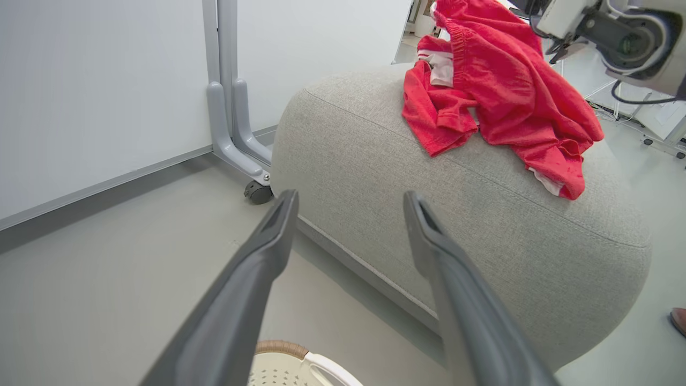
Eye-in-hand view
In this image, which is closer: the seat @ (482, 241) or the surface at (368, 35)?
seat @ (482, 241)
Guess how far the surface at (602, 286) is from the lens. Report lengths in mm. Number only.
262
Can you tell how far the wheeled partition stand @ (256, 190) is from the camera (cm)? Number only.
62.0
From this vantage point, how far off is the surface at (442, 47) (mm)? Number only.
380
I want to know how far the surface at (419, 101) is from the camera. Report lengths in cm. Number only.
33.7
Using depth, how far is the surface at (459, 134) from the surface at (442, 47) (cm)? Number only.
15.6
